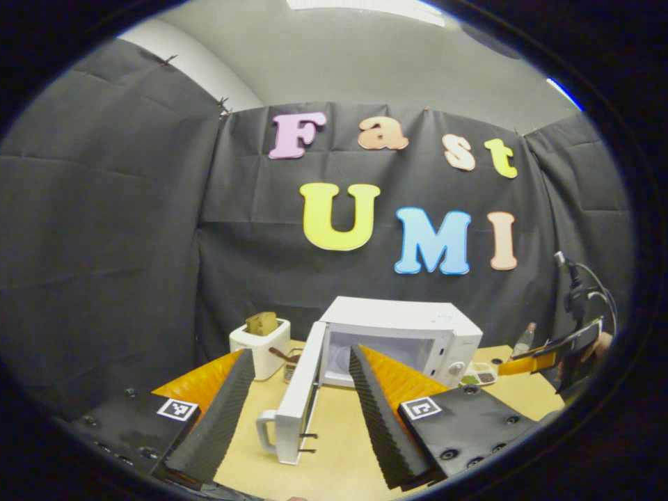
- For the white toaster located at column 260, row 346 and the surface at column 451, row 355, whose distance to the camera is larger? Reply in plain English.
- Between the white toaster located at column 260, row 346 and the surface at column 451, row 355, the more distant from the lens is the white toaster located at column 260, row 346.
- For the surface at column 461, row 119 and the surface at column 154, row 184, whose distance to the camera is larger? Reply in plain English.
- Between the surface at column 461, row 119 and the surface at column 154, row 184, the more distant from the lens is the surface at column 461, row 119.
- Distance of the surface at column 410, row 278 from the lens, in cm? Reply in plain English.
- From where the picture was taken, the surface at column 410, row 278 is about 93.7 centimetres away.
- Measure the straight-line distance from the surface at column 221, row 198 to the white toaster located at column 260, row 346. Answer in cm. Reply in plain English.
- The actual distance between the surface at column 221, row 198 and the white toaster located at column 260, row 346 is close to 81.6 centimetres.
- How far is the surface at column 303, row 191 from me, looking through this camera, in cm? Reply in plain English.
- From the viewpoint of this photo, the surface at column 303, row 191 is 98.0 centimetres away.
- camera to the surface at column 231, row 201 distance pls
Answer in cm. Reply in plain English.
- Looking through the camera, the surface at column 231, row 201 is about 97.3 centimetres away.
